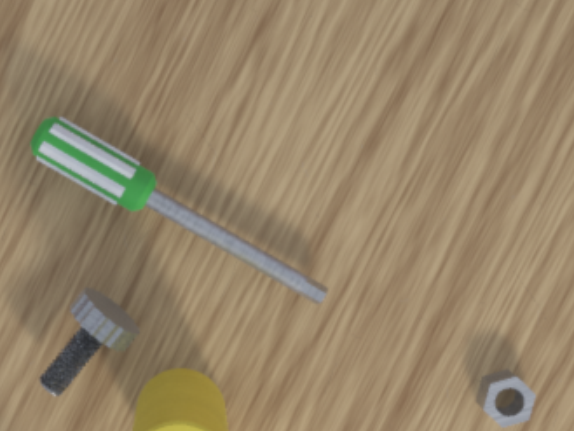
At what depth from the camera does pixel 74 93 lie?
0.35 meters

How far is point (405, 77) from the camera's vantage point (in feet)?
1.18

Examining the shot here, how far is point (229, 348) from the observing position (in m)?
0.37

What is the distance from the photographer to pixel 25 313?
1.166 feet

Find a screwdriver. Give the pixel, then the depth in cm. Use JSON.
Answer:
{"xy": [140, 191], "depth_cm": 33.6}

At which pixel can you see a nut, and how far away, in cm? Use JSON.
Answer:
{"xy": [517, 405], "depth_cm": 37.9}

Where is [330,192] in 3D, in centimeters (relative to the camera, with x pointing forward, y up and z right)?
(36.3, 1.0, 1.7)

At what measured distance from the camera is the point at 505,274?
1.234ft

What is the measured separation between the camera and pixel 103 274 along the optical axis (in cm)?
35.7

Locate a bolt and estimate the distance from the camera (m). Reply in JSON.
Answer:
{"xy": [96, 330], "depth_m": 0.331}

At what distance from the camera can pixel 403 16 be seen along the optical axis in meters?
0.36

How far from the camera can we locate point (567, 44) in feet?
1.20
